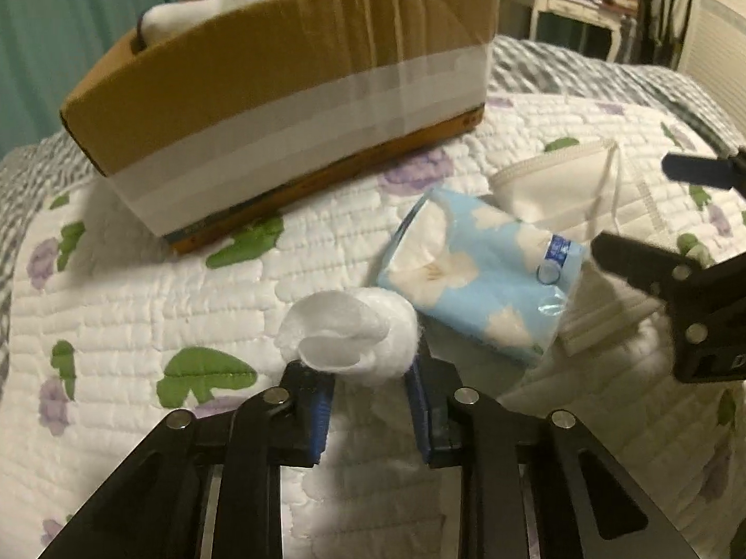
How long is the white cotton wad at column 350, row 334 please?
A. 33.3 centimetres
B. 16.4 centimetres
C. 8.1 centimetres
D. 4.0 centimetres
D
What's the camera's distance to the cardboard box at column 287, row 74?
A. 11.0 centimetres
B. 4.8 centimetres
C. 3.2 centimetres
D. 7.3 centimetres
A
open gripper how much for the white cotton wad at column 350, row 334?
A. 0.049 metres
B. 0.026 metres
B
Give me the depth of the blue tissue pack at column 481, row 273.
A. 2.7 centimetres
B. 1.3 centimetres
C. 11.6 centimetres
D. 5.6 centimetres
C
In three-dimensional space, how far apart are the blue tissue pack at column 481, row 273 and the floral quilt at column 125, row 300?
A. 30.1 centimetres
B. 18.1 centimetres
B
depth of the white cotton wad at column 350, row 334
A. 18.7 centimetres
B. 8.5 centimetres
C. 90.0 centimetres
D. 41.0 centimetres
B
